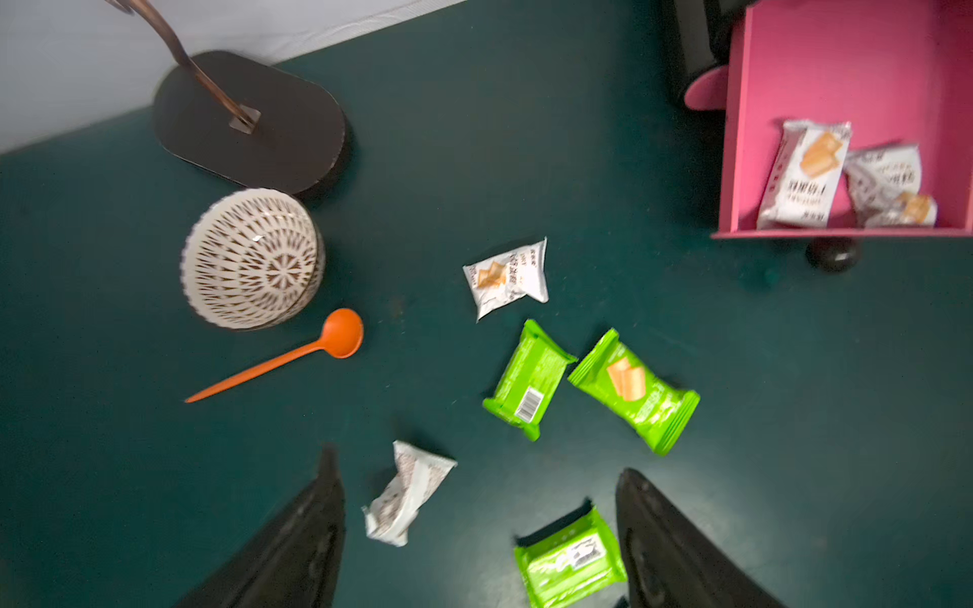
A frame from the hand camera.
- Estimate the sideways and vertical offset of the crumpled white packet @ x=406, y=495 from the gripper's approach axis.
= left by 2.2 in and down by 6.0 in
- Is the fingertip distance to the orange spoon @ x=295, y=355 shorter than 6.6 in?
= no
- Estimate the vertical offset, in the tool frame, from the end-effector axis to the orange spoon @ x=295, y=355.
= down by 3.8 in
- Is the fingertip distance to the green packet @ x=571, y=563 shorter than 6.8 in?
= no
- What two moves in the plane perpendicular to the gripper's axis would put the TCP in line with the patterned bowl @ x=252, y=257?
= left by 8.0 in and down by 0.8 in
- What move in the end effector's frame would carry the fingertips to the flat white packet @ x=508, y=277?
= right by 0.9 in, down by 1.3 in and forward by 8.3 in
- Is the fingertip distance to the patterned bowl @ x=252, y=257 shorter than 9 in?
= no
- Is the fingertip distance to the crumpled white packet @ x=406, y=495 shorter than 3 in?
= no
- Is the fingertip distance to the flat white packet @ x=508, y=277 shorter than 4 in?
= no
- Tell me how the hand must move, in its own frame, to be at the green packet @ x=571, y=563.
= right by 2.6 in, down by 7.6 in and forward by 3.1 in
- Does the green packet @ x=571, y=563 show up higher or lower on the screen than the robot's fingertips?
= lower
